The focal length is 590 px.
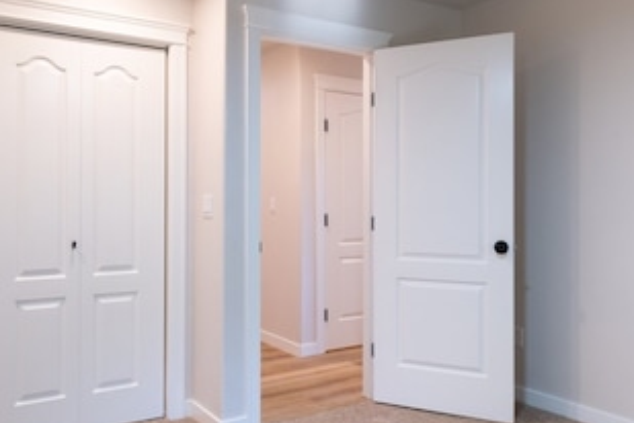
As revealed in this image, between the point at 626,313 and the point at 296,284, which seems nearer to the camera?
the point at 626,313

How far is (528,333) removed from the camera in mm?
3618

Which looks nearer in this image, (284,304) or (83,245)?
(83,245)

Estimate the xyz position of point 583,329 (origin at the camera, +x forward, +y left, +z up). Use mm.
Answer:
(3314, -1457, -659)

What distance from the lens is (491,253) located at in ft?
10.7

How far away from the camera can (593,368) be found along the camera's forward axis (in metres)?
3.26

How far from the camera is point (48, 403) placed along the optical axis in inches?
112

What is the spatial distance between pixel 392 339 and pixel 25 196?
2166 millimetres

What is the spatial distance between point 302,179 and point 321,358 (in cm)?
145

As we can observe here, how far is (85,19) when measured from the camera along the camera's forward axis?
2.91 meters

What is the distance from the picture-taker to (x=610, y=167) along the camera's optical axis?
3.22m

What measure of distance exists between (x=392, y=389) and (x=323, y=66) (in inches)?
105

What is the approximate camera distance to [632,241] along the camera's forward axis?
3.11 metres

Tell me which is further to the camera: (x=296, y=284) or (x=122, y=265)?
(x=296, y=284)

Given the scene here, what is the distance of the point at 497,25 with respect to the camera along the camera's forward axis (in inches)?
150

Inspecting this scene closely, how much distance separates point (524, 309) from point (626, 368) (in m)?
0.67

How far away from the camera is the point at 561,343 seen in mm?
3425

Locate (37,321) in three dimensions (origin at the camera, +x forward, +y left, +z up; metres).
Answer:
(2.83, 1.40, -0.55)

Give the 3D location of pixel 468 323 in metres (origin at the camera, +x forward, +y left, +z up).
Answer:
(3.30, -0.83, -0.63)

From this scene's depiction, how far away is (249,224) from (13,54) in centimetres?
142

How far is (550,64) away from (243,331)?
2312 mm
